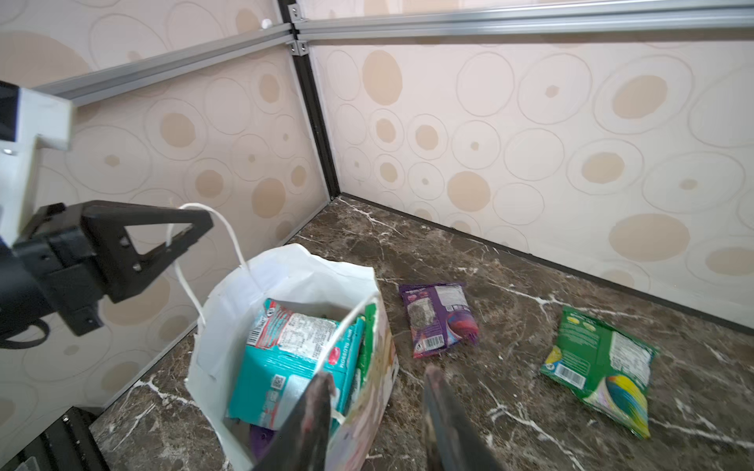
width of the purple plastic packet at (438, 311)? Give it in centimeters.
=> 11.4 centimeters
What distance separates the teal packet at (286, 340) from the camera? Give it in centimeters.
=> 31.0 centimeters
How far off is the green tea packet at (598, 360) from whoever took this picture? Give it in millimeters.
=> 414 millimeters
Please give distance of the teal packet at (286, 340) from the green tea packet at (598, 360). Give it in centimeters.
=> 47.0 centimeters
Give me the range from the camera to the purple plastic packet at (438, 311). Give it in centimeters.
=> 49.4 centimeters
